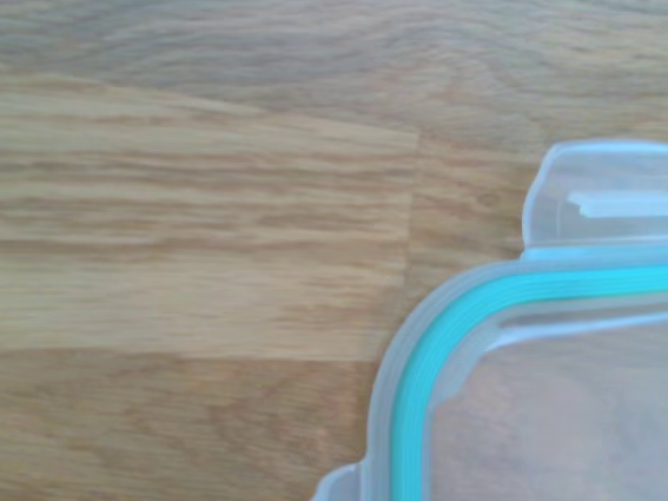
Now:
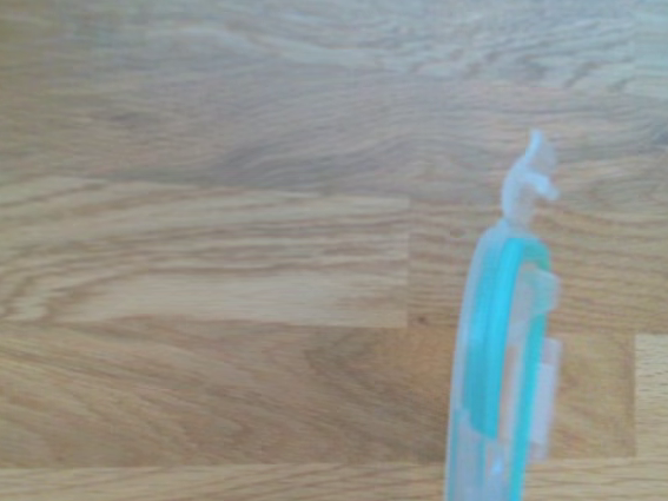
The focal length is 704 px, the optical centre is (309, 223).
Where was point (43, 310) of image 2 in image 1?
out of view
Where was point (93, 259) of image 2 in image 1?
out of view
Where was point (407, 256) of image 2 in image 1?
[405, 235]
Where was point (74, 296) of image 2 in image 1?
out of view
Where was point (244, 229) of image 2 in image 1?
[107, 165]
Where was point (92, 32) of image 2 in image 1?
out of view
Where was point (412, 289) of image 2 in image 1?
[410, 294]
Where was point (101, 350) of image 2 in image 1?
out of view
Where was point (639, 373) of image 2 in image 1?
out of view
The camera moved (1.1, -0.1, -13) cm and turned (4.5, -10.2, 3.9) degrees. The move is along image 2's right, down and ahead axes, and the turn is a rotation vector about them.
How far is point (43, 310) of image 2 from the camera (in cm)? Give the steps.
Same point in image 1: out of view, so can't triangulate
Depth: about 25.2 cm
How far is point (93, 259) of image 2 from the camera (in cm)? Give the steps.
Same point in image 1: out of view, so can't triangulate
Depth: about 25.6 cm
